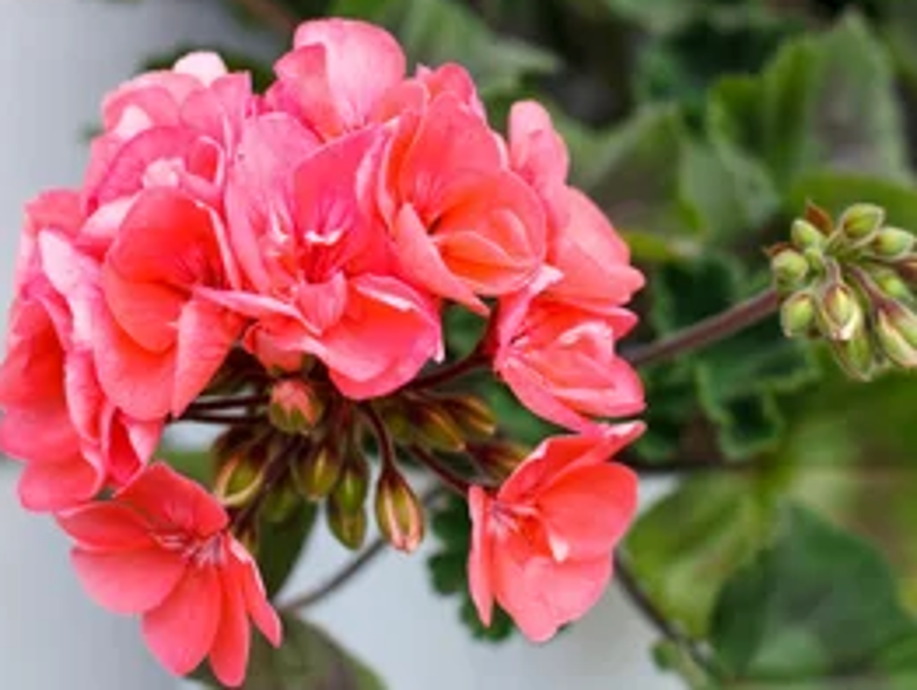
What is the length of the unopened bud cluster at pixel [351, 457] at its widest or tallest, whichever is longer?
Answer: 0.045 meters
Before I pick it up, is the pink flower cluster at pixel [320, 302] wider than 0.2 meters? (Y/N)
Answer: N
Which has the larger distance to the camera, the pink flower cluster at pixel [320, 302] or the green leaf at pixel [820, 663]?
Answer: the green leaf
